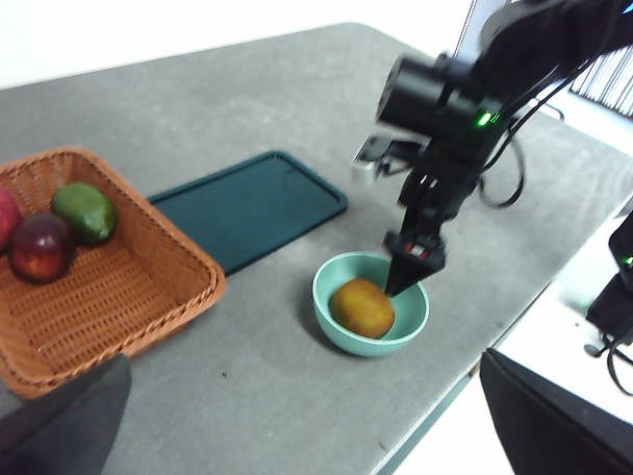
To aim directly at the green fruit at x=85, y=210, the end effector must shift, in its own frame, down.
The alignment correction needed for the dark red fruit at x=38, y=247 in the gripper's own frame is 0.256 metres to the left and 0.084 metres down.
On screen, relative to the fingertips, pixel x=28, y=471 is lower.
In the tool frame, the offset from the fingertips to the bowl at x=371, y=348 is 0.061 metres to the right, 0.180 metres down and 0.294 metres forward.
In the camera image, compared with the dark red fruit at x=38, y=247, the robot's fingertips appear lower.
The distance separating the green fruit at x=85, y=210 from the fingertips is 0.445 metres.
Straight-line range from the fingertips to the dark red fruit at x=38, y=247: 0.417 metres.
